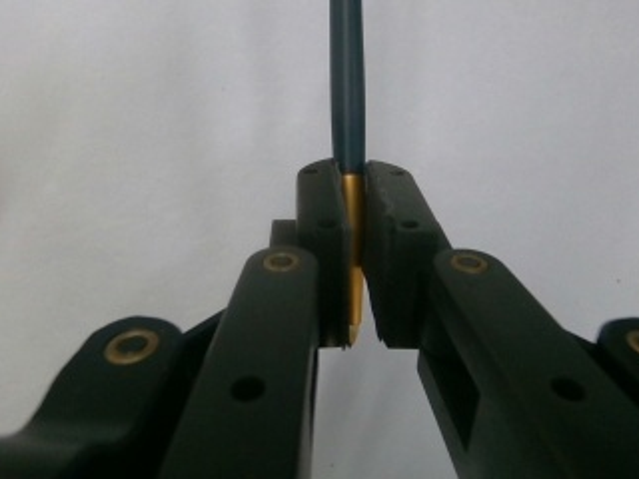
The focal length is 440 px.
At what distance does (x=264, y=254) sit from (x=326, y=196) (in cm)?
2.0

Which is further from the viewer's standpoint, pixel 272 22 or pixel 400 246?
pixel 272 22

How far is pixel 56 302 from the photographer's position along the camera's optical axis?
5.89 inches

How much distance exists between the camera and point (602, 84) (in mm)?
171

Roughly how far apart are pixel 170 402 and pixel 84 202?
0.398ft

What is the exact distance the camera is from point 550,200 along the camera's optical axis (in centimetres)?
16.1

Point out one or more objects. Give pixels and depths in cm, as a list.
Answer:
- pen (348, 90): 9.6 cm

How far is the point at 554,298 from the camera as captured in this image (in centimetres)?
15.4

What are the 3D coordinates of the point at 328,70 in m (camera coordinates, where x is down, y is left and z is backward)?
(-0.066, -0.004, -0.169)

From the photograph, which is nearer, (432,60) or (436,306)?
(436,306)

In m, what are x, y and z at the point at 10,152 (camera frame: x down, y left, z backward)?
(-0.032, 0.113, -0.160)

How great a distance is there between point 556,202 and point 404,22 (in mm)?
93

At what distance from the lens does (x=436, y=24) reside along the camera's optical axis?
0.17 m

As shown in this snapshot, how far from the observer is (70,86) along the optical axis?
166 millimetres

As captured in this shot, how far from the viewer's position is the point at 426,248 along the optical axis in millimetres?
81

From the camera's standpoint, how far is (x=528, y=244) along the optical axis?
15.8 cm

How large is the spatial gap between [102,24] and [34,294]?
10.7 cm

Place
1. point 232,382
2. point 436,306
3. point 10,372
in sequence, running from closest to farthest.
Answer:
point 232,382, point 436,306, point 10,372
